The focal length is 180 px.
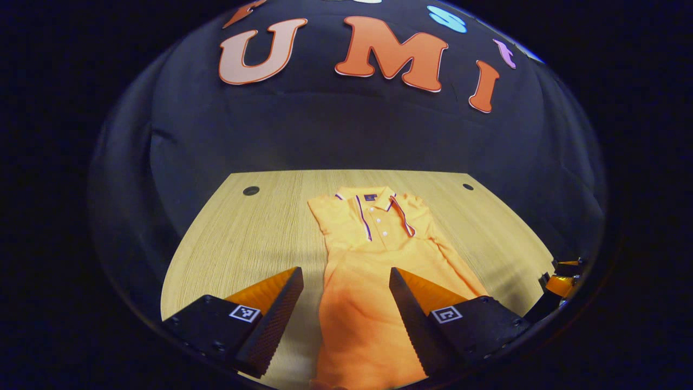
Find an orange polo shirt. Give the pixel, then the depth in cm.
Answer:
[373, 254], 31.4 cm

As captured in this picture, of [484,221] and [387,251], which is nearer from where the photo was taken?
[387,251]

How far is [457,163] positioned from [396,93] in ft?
1.590

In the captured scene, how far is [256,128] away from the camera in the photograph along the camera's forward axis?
470 mm

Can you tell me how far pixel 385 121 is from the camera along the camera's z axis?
52.7 centimetres

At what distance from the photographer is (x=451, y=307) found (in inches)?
2.50

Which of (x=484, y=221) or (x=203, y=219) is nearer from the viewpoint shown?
(x=203, y=219)

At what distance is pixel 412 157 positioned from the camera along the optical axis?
2.122 feet

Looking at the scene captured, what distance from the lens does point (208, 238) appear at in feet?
0.971

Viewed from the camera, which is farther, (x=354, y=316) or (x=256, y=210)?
(x=256, y=210)

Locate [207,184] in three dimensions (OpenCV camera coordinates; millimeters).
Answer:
(-544, -64, 516)

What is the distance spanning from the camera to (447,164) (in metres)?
0.692

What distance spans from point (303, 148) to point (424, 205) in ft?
1.434

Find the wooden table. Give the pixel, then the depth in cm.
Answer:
(254, 232), 33.9 cm

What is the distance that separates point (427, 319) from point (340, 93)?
0.584 m

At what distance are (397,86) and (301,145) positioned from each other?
1.294 ft

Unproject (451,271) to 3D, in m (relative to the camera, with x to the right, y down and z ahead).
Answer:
(0.214, 0.168, 0.277)

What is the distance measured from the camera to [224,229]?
12.96 inches

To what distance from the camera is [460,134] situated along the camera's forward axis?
22.62 inches
